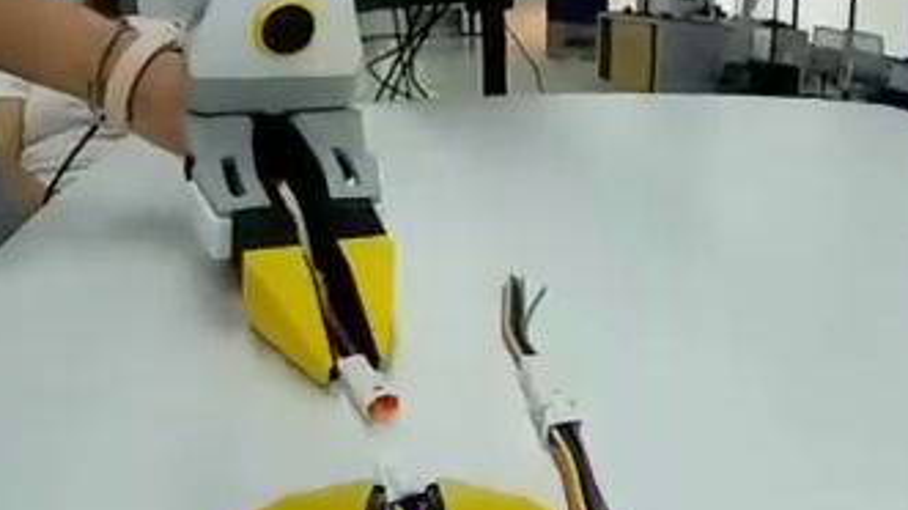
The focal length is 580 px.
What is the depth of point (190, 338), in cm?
21.5
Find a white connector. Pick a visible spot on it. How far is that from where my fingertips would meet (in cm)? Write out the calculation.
Where the fingertips would meet: at (441, 465), depth ≈ 12.8 cm
White connector: at (363, 385), depth ≈ 17.3 cm
Ahead = object depth - fingertip depth = 17.3 - 12.8 = 4.5 cm
Right of the fingertips ≈ -2.1 cm
Down from the fingertips ≈ -0.8 cm
Distance = √(ahead² + right² + down²) = √(4.5² + (-2.1)² + (-0.8)²) = 5.0 cm
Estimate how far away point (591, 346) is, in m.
0.200
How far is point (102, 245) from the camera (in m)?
0.300
